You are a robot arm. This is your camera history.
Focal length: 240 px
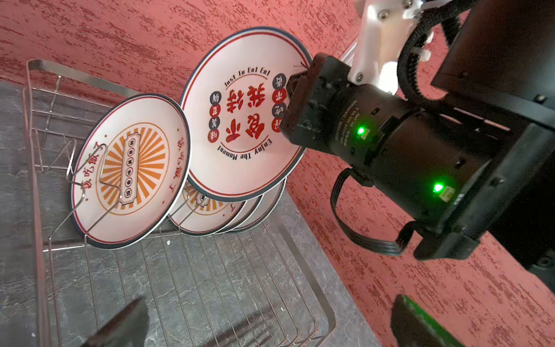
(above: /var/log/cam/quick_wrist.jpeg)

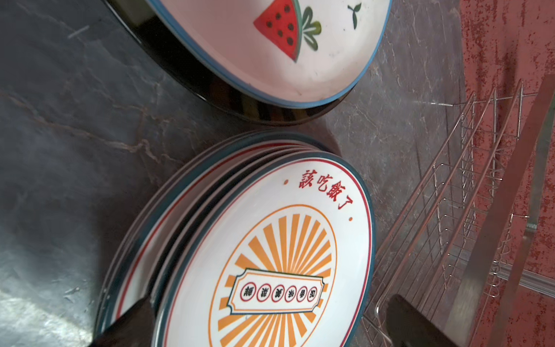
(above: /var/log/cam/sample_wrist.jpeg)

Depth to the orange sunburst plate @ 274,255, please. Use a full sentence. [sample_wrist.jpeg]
Looking through the camera, the orange sunburst plate @ 274,255 is about 16.4 centimeters away.
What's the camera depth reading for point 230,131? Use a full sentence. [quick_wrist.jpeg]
In camera coordinates, point 230,131 has a depth of 31.2 centimeters.
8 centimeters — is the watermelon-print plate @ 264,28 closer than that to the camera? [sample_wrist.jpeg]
No
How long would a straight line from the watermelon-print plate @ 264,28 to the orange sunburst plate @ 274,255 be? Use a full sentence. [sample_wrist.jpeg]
distance from the watermelon-print plate @ 264,28 to the orange sunburst plate @ 274,255 is roughly 12.7 centimeters
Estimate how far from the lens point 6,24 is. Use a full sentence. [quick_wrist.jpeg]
In camera coordinates, point 6,24 has a depth of 33.0 centimeters.
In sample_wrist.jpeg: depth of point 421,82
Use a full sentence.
The photo places point 421,82 at a depth of 33.0 centimeters.
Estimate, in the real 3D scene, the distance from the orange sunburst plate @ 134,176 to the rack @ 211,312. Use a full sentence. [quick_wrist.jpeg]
The rack @ 211,312 lies at a distance from the orange sunburst plate @ 134,176 of about 20.8 centimeters.
